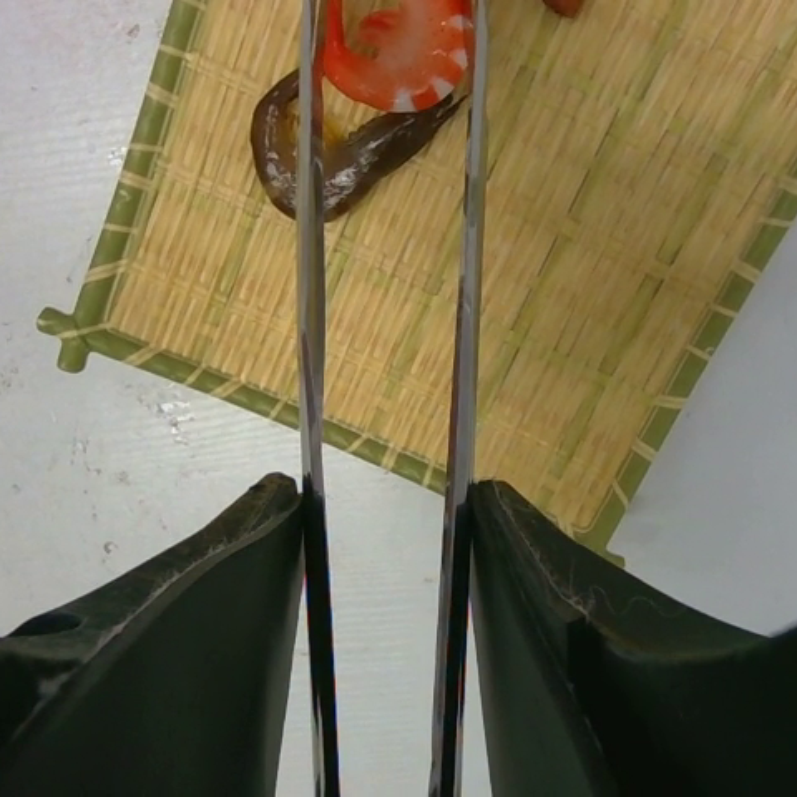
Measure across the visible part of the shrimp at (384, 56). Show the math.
Actual size ≈ 4.6 cm
Edges: (324, 56), (470, 56)
Apparent size = 470 − 324 = 146 px
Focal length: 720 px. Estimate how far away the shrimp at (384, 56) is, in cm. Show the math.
Distance from the camera = focal length × actual size ÷ apparent size = 720 × 4.6 ÷ 146 = 22.7 cm
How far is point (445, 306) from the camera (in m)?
0.258
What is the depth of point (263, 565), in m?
0.101
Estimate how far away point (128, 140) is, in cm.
25.6
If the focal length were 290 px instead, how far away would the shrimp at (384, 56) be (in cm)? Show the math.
Distance from the camera = focal length × actual size ÷ apparent size = 290 × 4.6 ÷ 146 = 9.1 cm
